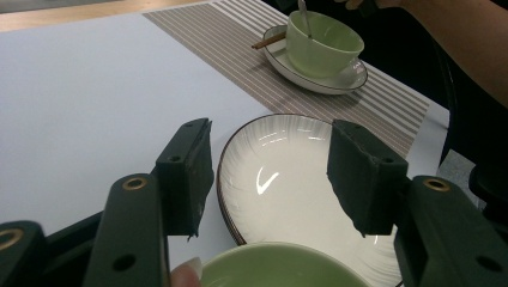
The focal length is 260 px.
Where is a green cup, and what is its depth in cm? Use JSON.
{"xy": [321, 54], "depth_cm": 36.1}
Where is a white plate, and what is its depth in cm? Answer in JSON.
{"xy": [279, 203], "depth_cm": 23.8}
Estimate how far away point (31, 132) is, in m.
0.230
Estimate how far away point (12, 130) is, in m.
0.226
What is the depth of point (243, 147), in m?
0.250
